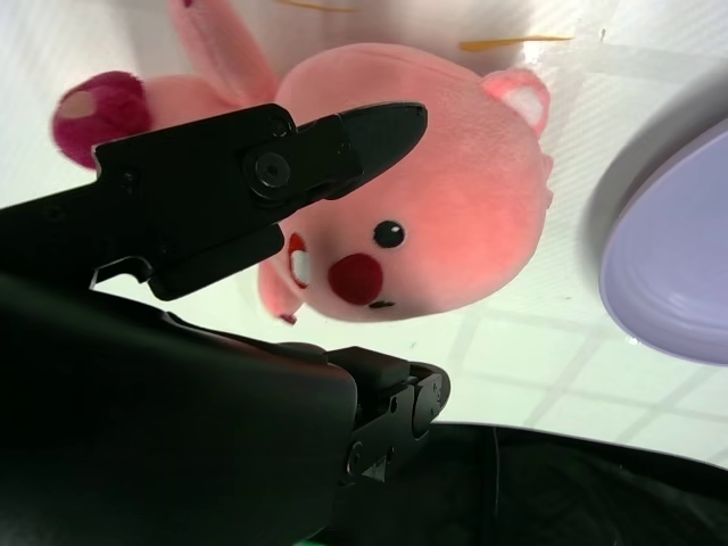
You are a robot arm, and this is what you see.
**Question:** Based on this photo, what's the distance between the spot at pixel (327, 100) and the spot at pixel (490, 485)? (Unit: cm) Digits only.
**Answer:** 75.1

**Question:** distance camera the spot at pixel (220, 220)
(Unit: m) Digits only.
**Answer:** 0.076

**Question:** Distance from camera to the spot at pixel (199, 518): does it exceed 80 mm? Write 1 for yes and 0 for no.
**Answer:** 0

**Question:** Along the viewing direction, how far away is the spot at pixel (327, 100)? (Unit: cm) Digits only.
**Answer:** 13.9

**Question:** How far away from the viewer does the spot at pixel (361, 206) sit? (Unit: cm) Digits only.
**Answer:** 14.5

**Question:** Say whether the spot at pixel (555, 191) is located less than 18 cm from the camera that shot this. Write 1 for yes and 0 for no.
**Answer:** 0

